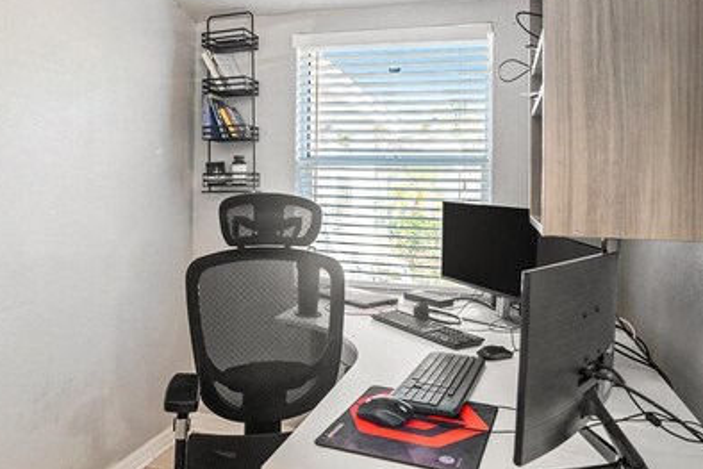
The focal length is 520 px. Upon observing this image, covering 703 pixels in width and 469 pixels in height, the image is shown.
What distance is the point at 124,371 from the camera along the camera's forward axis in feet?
8.34

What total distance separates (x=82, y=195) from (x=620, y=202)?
6.58 feet

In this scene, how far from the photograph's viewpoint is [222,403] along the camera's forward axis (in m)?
1.75

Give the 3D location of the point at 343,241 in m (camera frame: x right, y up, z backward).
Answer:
(-0.05, -0.03, -3.09)

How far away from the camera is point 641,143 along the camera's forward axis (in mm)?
1177

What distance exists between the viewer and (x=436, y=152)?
115 inches

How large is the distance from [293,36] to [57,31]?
4.47 ft

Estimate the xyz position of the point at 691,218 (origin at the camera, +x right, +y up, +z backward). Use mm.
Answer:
(733, 38, -1168)

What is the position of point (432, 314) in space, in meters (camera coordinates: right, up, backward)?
(0.35, -0.34, -2.33)

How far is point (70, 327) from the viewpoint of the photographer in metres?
2.16

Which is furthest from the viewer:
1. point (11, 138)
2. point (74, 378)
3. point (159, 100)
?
point (159, 100)

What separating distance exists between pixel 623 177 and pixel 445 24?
193 centimetres

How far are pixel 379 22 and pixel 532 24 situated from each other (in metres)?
1.25

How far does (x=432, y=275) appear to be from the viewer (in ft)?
9.65

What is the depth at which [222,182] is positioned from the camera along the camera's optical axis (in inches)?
119

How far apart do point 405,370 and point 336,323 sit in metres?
0.26

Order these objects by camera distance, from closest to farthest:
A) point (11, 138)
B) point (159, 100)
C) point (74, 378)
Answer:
point (11, 138) → point (74, 378) → point (159, 100)

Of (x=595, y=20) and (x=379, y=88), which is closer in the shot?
(x=595, y=20)

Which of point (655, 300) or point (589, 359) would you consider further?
point (655, 300)

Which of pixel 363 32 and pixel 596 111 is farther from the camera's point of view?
pixel 363 32

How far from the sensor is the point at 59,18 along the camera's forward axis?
198cm

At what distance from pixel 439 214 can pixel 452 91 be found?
684 millimetres

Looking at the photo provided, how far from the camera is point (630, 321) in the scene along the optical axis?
226 centimetres
